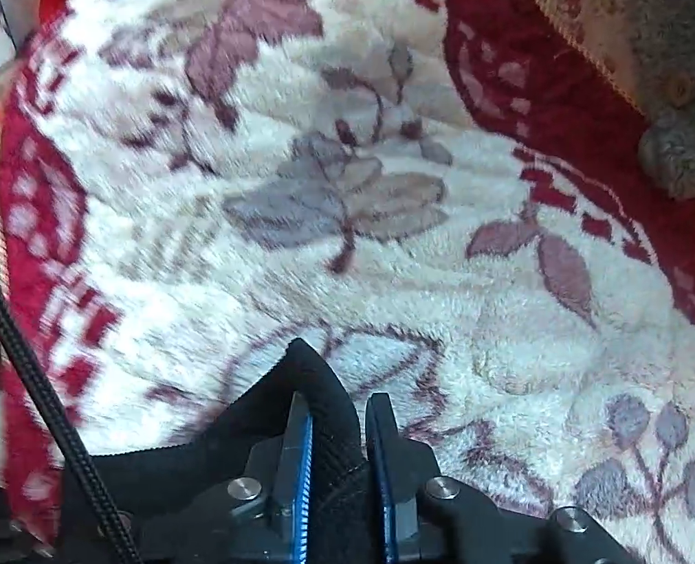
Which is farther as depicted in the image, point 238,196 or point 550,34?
point 550,34

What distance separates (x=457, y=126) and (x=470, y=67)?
57mm

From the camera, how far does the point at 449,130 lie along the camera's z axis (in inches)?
11.46

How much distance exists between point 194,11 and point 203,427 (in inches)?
11.94

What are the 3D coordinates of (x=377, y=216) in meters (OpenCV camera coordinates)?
(0.016, -0.035, 0.224)

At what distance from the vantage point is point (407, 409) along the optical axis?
5.81 inches

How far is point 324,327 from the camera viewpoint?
0.18 m

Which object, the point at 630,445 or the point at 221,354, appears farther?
the point at 221,354

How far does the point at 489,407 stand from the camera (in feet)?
0.47

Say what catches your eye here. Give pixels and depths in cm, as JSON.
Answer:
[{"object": "blanket", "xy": [328, 196], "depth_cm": 24.5}, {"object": "black pants", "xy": [321, 396], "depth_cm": 12.3}]

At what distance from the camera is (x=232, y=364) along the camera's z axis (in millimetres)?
170

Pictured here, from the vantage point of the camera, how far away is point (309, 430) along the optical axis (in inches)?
4.03

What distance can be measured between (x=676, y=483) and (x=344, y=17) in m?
0.34

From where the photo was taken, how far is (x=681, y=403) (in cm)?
13.6

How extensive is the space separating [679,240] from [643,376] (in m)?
0.12

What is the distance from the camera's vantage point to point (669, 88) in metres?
0.22

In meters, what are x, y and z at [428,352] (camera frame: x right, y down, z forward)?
(0.032, 0.028, 0.164)

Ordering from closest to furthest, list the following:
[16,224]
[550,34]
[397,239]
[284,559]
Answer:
[284,559]
[397,239]
[16,224]
[550,34]
